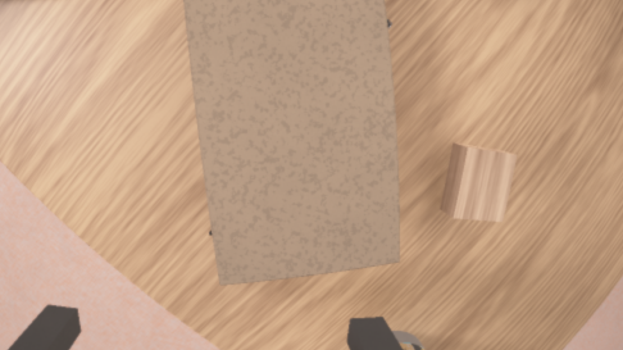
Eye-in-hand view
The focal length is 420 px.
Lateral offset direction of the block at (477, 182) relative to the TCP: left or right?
Right
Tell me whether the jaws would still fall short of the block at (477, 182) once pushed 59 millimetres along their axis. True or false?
True
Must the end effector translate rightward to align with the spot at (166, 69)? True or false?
False
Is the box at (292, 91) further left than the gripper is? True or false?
False
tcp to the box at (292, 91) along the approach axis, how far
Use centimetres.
1.3 centimetres
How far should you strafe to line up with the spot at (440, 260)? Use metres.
0.137 metres right
